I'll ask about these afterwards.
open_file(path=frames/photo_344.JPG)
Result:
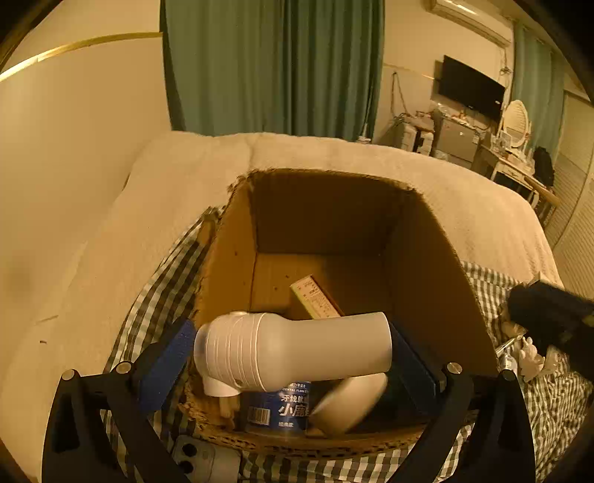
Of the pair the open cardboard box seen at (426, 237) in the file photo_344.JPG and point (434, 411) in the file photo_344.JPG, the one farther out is the open cardboard box seen at (426, 237) in the file photo_344.JPG.
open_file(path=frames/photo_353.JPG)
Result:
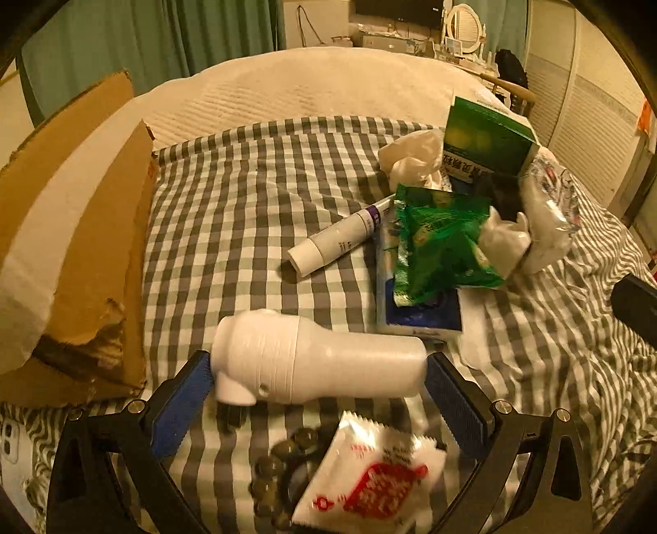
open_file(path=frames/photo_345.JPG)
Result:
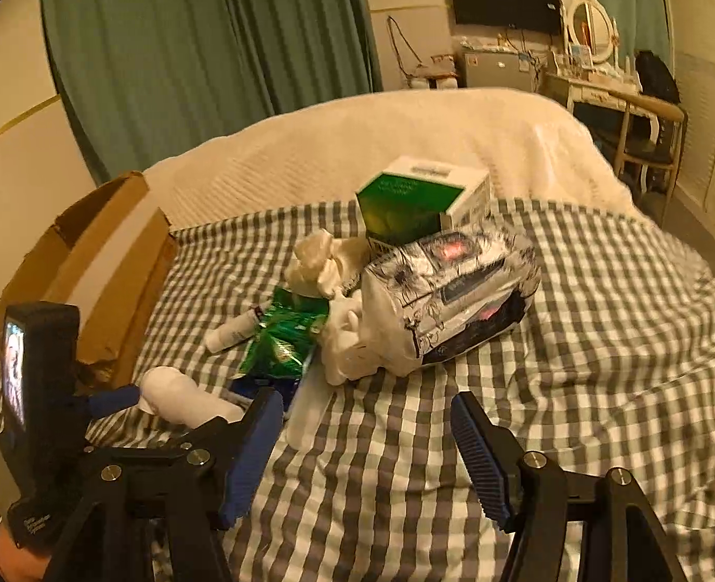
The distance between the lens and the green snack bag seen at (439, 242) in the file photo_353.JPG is 12.2 centimetres.
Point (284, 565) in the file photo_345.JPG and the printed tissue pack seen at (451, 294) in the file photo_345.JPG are 19.2 centimetres apart.
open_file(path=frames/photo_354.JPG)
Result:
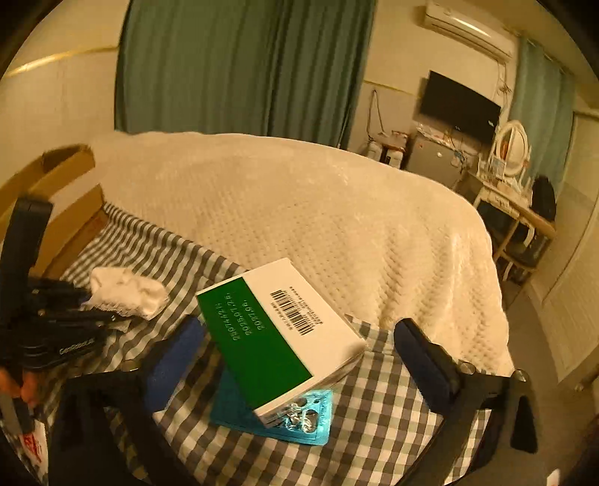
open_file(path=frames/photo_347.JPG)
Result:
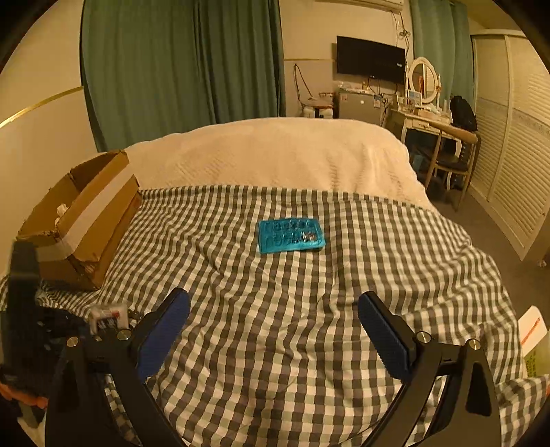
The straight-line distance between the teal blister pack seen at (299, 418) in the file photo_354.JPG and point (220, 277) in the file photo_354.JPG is 15.4 centimetres.
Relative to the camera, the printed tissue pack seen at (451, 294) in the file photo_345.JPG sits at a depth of 18.5 centimetres.
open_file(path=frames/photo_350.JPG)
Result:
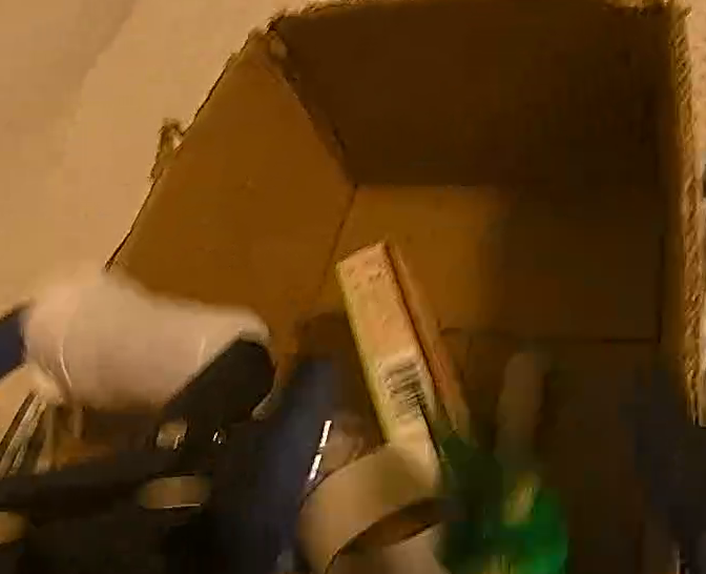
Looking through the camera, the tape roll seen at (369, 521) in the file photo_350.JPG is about 22.7 centimetres away.
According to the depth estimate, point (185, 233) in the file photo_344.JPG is 34.6 centimetres from the camera.
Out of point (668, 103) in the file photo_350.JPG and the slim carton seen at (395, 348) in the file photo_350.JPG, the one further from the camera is the slim carton seen at (395, 348) in the file photo_350.JPG.
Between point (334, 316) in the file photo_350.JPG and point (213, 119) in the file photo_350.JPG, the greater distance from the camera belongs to point (334, 316) in the file photo_350.JPG.
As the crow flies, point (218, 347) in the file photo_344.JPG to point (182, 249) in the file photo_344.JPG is 25.7 centimetres.
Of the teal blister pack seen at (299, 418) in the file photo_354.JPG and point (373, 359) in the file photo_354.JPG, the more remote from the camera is point (373, 359) in the file photo_354.JPG.
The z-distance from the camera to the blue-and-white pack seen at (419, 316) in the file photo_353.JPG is 12.7 centimetres.
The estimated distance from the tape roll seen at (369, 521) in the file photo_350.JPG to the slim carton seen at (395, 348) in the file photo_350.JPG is 7.9 centimetres.
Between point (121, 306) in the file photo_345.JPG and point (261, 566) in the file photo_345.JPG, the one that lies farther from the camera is point (121, 306) in the file photo_345.JPG.
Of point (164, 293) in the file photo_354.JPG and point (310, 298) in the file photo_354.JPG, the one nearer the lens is point (310, 298) in the file photo_354.JPG.
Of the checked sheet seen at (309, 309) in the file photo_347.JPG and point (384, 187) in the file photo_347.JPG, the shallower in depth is the checked sheet seen at (309, 309) in the file photo_347.JPG.
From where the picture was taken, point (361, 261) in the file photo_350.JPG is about 30.8 centimetres away.
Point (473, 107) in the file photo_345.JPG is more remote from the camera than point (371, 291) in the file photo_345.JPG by 27.0 centimetres.
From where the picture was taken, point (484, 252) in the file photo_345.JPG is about 20.0 centimetres away.
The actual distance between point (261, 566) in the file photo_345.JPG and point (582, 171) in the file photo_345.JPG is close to 54.5 centimetres.
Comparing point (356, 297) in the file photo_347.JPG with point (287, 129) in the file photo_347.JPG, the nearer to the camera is point (356, 297) in the file photo_347.JPG.
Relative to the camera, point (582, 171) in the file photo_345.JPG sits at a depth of 34.7 centimetres.
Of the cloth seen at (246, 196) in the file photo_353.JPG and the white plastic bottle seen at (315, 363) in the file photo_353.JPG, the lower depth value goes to the white plastic bottle.
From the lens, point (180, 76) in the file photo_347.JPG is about 149.2 centimetres away.
